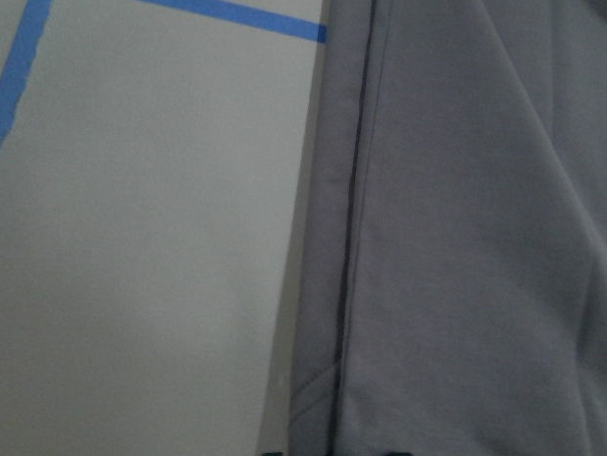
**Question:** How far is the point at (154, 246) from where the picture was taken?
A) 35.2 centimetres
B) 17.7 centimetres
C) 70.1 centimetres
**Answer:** B

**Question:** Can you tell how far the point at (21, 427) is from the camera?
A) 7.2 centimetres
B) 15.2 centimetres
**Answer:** B

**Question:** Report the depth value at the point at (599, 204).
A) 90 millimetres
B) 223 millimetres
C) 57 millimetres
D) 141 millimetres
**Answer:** B

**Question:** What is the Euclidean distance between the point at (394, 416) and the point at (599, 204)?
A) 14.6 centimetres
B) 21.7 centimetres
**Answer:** A

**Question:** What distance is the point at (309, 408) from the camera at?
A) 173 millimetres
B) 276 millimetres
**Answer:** A

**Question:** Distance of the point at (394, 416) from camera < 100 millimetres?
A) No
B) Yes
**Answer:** A

